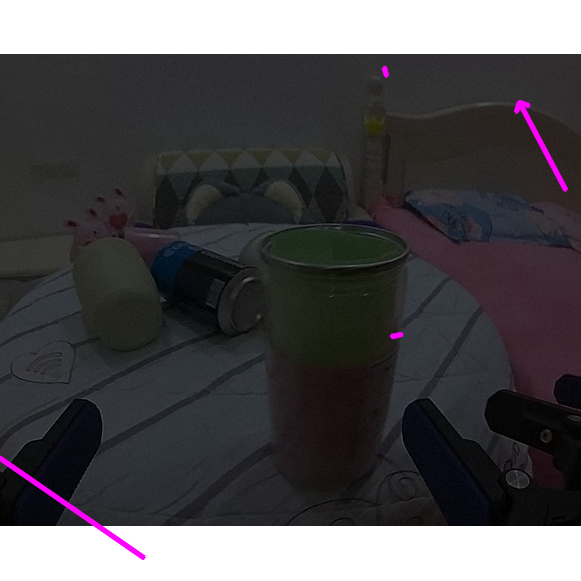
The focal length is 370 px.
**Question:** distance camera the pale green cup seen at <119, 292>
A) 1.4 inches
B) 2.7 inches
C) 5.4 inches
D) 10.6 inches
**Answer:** D

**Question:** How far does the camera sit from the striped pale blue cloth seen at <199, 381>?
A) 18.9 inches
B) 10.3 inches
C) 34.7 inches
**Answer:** B

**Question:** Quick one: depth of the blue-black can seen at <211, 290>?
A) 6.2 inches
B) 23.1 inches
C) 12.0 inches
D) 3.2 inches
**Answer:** C

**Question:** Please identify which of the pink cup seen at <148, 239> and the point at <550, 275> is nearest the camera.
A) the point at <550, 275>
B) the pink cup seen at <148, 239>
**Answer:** B

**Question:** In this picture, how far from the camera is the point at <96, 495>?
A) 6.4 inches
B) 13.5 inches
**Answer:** A

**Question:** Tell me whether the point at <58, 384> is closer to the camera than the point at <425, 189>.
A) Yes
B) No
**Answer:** A

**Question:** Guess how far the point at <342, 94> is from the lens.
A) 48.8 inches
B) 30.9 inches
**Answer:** A

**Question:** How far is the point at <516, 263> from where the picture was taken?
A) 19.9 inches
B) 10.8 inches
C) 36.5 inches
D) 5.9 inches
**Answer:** C

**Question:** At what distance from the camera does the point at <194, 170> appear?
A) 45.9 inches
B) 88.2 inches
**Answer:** A

